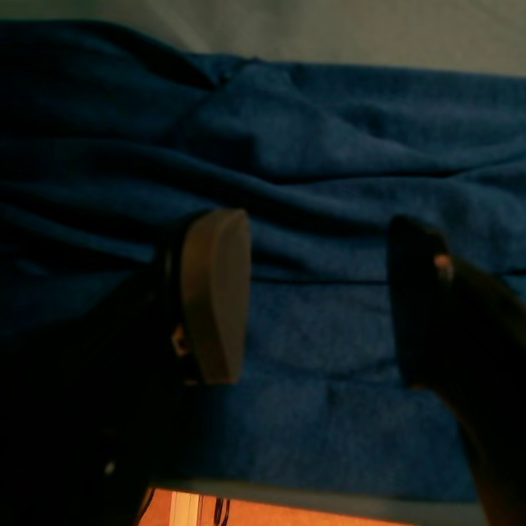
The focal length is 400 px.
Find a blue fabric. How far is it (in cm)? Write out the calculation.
Position in the image: (49, 134)
Endpoints: (280, 484), (331, 65)
Apparent size = sqrt((331 - 280)**2 + (484 - 65)**2) = 422 px
True size ~ 21.0 cm
Depth = focal length * true size / apparent size = 400 * 21.0 / 422 = 19.9 cm
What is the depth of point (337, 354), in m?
0.195
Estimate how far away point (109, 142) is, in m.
0.194
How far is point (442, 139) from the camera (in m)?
0.202
